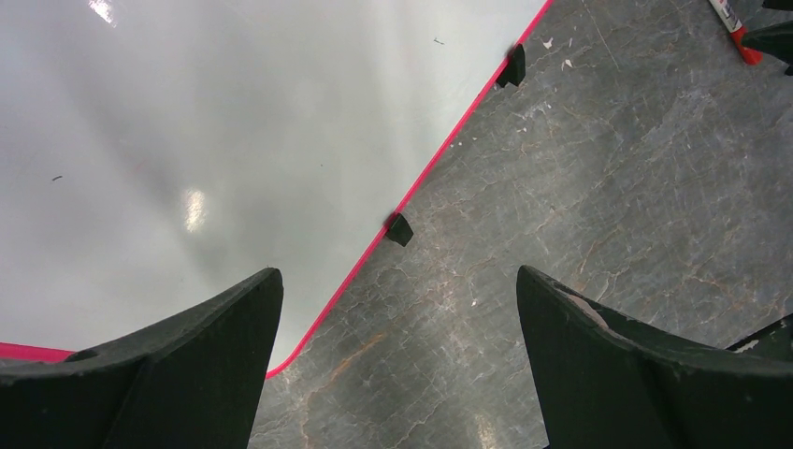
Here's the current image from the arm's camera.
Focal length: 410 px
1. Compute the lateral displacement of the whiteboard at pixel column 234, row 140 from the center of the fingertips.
7.4 centimeters to the left
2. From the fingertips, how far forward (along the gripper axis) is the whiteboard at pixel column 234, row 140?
approximately 6.6 centimeters
